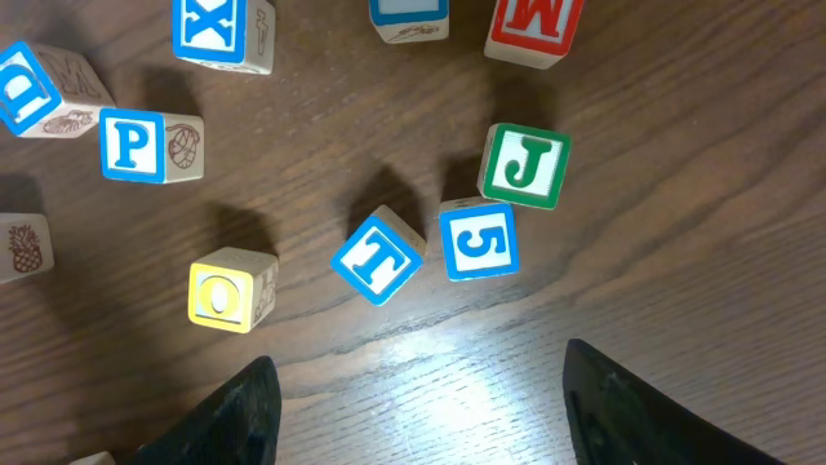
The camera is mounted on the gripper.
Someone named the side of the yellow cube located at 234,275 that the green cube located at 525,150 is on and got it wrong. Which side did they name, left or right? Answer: Left.
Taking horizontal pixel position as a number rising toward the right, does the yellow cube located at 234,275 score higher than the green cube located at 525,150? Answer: No.
